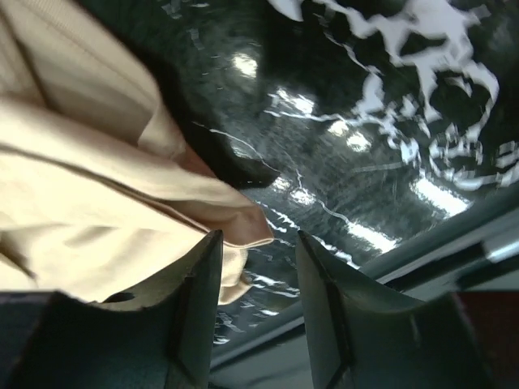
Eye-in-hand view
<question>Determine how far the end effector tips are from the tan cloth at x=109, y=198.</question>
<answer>Around 0.087 meters to the tan cloth at x=109, y=198.</answer>
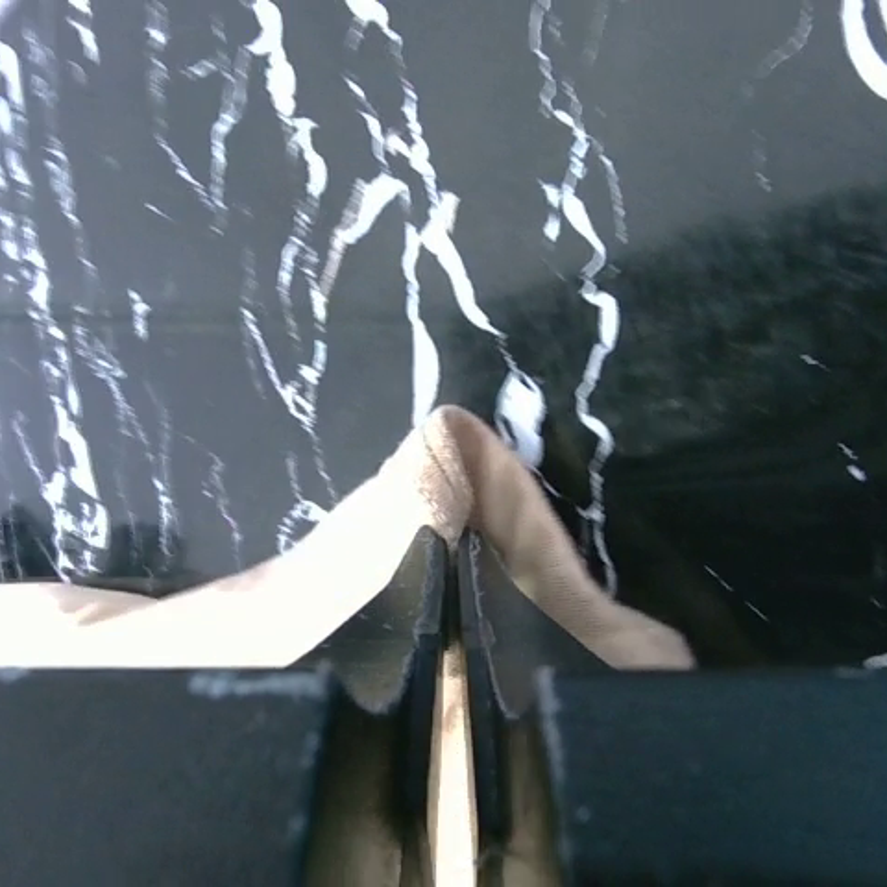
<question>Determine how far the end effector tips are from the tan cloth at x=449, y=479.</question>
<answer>Around 0.015 meters to the tan cloth at x=449, y=479.</answer>
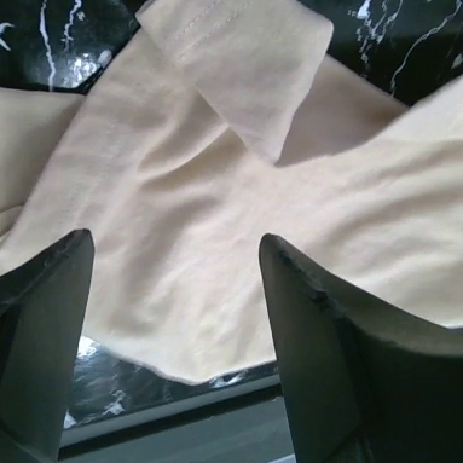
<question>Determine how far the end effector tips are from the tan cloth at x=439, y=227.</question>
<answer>Around 0.224 meters to the tan cloth at x=439, y=227.</answer>
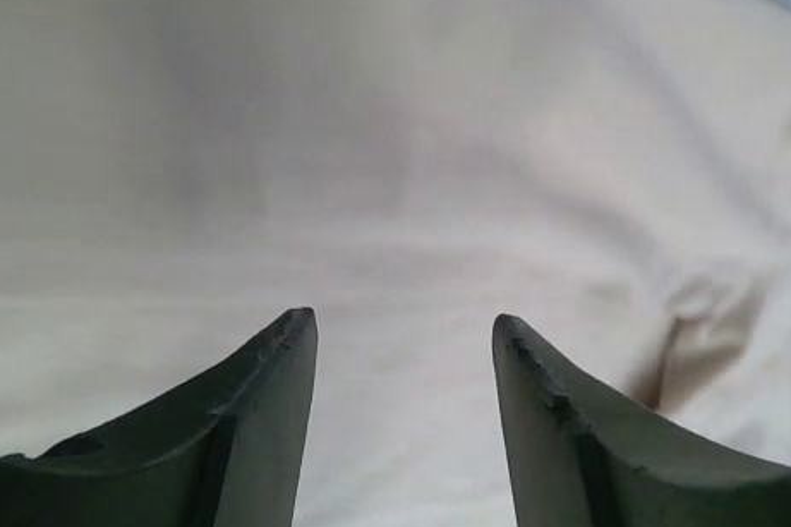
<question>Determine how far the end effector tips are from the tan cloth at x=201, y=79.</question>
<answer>Around 0.072 meters to the tan cloth at x=201, y=79.</answer>
